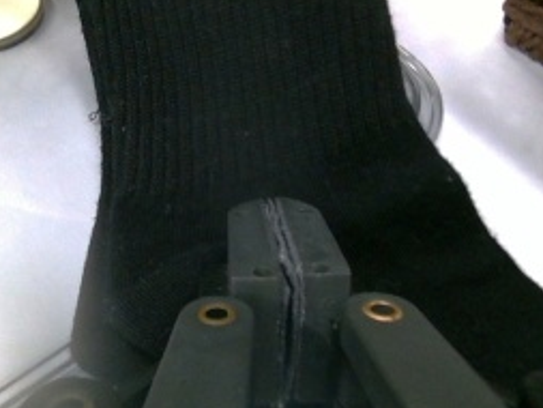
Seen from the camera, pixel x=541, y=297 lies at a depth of 0.101 metres.
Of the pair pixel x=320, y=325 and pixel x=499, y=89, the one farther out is pixel x=499, y=89.
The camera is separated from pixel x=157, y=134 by 0.101 metres.
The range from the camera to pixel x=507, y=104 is 0.149 metres.
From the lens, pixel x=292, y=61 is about 0.102 metres away.
